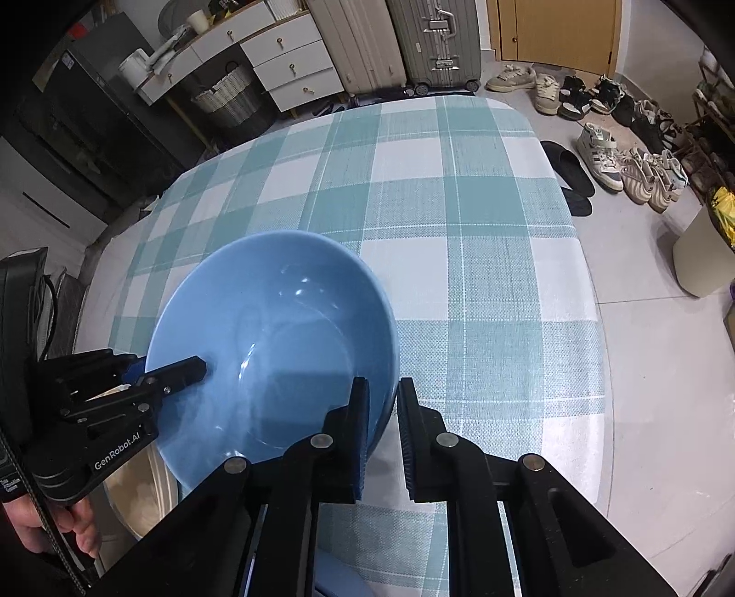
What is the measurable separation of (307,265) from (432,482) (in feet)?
0.45

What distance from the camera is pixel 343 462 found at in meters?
0.07

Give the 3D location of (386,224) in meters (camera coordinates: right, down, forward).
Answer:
(0.006, -0.087, 0.252)

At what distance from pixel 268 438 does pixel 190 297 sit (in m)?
0.11

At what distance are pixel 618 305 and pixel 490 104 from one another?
624mm

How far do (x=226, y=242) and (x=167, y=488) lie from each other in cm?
29.7

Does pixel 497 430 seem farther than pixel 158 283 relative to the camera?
No

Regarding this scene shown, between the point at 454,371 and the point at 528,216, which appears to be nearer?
the point at 454,371

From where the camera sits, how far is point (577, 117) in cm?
76.1

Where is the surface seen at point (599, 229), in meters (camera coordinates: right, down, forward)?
(0.668, -0.269, 0.634)

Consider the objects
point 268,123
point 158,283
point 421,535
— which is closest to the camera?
point 421,535

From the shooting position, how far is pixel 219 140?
125.6 cm

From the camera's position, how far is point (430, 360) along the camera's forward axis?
20.3cm

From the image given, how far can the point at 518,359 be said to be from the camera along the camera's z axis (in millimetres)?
187

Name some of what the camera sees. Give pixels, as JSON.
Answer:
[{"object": "cream dish", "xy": [137, 495]}]

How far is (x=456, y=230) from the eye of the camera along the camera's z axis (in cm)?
23.2

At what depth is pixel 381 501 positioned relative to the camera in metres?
0.18

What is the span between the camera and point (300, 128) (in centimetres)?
35.4
